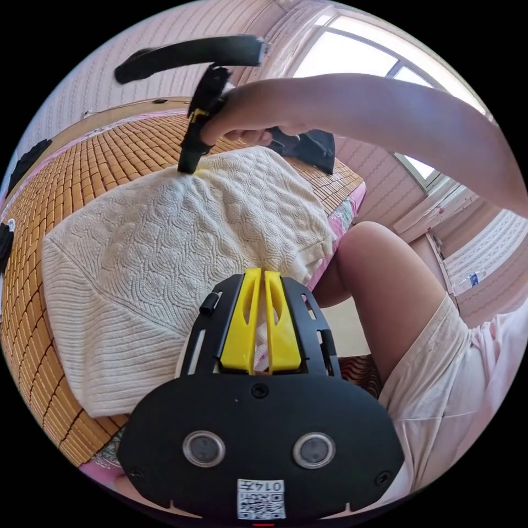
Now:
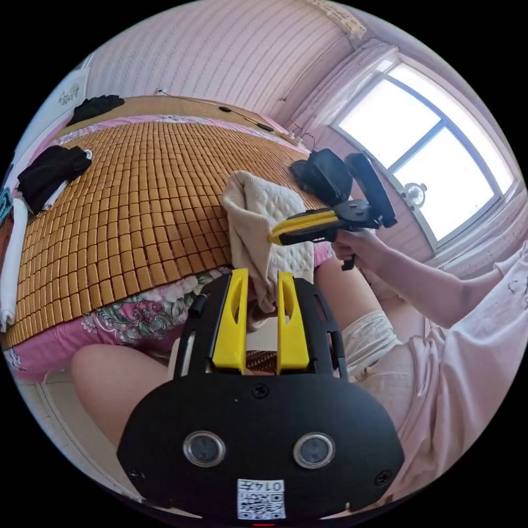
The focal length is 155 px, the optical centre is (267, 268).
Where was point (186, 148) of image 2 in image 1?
[114, 153]
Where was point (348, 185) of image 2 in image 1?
[330, 141]
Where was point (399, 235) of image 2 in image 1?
[385, 182]
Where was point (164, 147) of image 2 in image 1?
[86, 164]
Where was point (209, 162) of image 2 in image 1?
[145, 156]
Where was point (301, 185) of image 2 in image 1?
[276, 150]
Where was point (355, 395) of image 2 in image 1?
on the gripper
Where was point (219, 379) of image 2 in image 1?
on the gripper
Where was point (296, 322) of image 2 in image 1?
moved
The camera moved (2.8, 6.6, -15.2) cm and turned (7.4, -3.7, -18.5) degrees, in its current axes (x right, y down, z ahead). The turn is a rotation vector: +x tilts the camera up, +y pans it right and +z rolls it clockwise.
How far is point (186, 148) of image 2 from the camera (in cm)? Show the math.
Same point in image 1: (114, 153)
Lens distortion: too large to triangulate
Depth ~ 40.8 cm
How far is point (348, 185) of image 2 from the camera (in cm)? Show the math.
Same point in image 1: (330, 141)
Lens distortion: too large to triangulate
Depth ~ 70.8 cm
